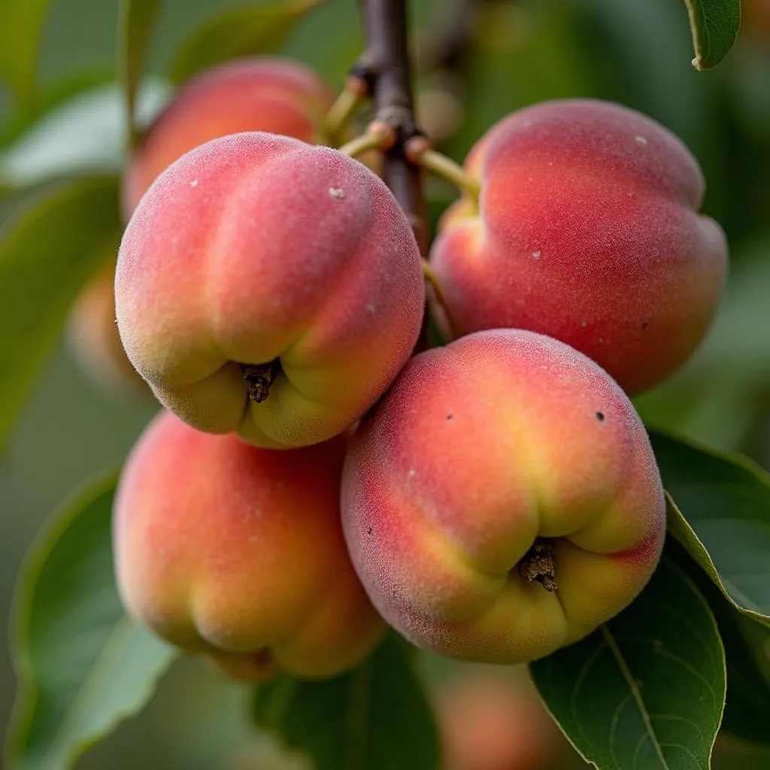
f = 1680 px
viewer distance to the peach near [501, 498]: 32.9 cm
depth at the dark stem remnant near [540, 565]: 34.2 cm
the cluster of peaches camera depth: 35.1 cm
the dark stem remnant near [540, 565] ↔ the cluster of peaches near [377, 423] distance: 4.4 cm
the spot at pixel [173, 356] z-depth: 33.0 cm
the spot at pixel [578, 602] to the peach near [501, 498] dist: 3.5 cm
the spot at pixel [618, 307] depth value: 36.7 cm
